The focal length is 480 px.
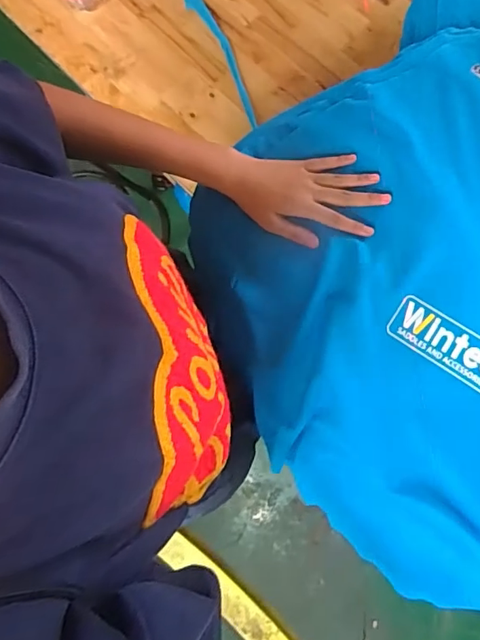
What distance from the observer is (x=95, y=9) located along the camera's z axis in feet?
2.681

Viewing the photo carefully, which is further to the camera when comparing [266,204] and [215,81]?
[215,81]

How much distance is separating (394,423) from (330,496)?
144mm

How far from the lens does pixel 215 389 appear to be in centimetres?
39.0

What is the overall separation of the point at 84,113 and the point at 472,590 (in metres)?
0.600

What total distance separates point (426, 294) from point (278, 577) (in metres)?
1.199

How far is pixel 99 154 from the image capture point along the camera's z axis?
1.703ft

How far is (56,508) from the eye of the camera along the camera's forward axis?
10.43 inches

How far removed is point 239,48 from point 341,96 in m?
0.286

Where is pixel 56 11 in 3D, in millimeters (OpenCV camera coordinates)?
(-319, -553, 843)

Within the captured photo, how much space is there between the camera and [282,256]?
55.1 cm

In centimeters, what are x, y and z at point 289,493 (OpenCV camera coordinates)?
(16.0, 46.7, 147.7)

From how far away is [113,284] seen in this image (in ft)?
1.085

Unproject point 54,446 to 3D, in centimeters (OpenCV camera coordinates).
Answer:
(-8.2, 5.4, 26.5)

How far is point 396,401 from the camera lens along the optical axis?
50.4 centimetres

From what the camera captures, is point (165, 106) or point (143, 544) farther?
point (165, 106)

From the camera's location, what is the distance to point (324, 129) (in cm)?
55.3

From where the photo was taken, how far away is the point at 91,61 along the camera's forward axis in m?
0.804

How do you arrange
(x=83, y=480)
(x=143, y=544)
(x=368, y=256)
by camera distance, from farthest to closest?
(x=368, y=256)
(x=143, y=544)
(x=83, y=480)

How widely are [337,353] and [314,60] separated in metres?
0.493

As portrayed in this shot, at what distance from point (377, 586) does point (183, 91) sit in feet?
4.393

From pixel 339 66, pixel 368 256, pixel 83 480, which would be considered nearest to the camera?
pixel 83 480
